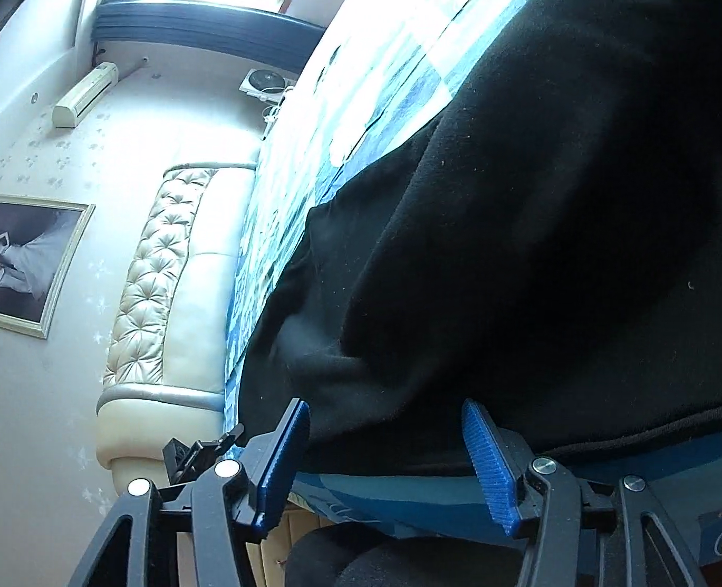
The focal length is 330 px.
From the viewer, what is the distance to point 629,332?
0.241 feet

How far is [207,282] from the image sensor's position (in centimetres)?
128.2

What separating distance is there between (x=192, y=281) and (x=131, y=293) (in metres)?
0.328

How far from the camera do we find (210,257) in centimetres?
134.3

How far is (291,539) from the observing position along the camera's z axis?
3.078 ft

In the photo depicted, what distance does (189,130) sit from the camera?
202.0cm

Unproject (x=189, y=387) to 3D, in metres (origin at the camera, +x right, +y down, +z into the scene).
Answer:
(-0.652, 0.333, 1.053)

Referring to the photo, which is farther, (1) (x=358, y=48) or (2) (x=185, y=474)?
(1) (x=358, y=48)

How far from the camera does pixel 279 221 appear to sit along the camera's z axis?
684mm

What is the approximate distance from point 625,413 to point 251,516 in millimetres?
108

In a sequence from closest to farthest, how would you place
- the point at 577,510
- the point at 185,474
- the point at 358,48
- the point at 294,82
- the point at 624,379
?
1. the point at 577,510
2. the point at 624,379
3. the point at 185,474
4. the point at 358,48
5. the point at 294,82

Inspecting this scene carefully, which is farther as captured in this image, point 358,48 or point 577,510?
point 358,48

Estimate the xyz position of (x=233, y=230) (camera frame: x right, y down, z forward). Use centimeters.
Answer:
(-60.6, -30.4, 143.1)

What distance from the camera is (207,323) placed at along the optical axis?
119.6 centimetres

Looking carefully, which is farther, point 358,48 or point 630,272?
point 358,48

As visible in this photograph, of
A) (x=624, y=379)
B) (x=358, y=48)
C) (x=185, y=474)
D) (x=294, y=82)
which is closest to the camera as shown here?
(x=624, y=379)

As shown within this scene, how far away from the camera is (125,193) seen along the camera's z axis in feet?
5.223

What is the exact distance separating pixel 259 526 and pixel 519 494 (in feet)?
0.211

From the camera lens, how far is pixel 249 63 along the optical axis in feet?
7.751

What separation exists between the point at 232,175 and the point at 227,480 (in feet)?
5.946

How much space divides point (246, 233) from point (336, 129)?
1.053 m

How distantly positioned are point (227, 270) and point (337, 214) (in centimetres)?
119.5

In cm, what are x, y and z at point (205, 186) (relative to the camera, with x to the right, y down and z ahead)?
(-85.0, -59.6, 154.6)
